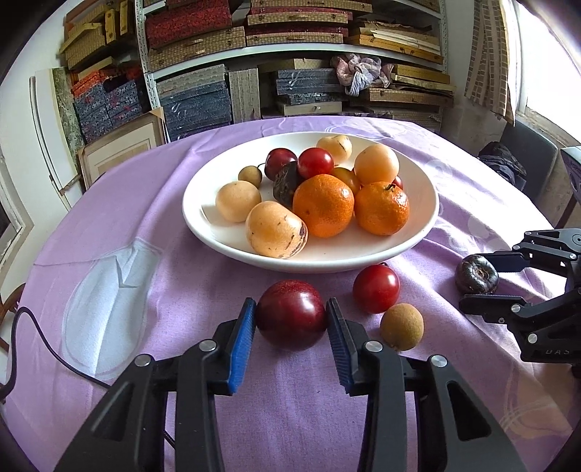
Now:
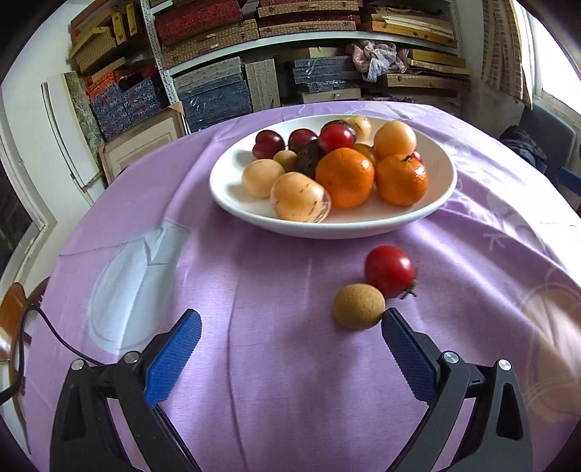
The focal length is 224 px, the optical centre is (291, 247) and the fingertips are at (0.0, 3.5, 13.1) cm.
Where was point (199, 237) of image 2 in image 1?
[171, 263]
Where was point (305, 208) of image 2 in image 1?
[282, 242]
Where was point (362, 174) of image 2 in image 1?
[343, 203]
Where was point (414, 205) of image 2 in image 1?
[395, 235]
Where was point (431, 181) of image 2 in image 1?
[413, 209]
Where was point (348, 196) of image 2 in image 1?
[326, 226]
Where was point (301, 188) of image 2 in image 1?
[279, 221]
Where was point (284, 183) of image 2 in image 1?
[260, 213]
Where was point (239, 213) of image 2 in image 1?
[211, 243]
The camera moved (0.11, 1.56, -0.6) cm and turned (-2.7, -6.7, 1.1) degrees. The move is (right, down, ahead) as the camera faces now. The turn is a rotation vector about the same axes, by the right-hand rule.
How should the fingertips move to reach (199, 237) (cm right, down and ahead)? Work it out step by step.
Match in image 1: (171, 263)
Lens distortion: too large to triangulate
Depth ~ 18.7 cm
Right of the camera ~ -8.2 cm
Down from the camera ~ -0.8 cm
From the fingertips = (right, down, depth) - fingertips = (-8.2, -0.8, 18.7) - (0.0, 3.5, 13.1) = (-8.2, -4.3, 5.6) cm
Between the fingers? no
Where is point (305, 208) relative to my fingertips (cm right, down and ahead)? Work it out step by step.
Match in image 1: (282, 242)
Lens distortion: small
Without the rotation = (282, 242) rotated by (2.7, 6.7, -1.1) degrees = (308, 231)
Disparity in y = 231 - 208 = 23 px
Pixels from centre = 231 - 247 = -16 px
Depth = (focal length * move down - pixels from centre * move ahead) / disparity = (224 * 1.56 - (-16) * (-0.6)) / 23 = (349.44 - 9.6) / 23 = 339.84 / 23 = 14.8 cm
Right of the camera = (x - centre x) * depth / focal length = (305 - 291) * 14.8 / 224 = 0.9 cm
Down from the camera = (y - centre y) * depth / focal length = (208 - 247) * 14.8 / 224 = -2.6 cm
From the fingertips = (right, down, depth) - fingertips = (0.9, -2.6, 14.8) - (0.0, 3.5, 13.1) = (0.9, -6.1, 1.7) cm
Between the fingers? no
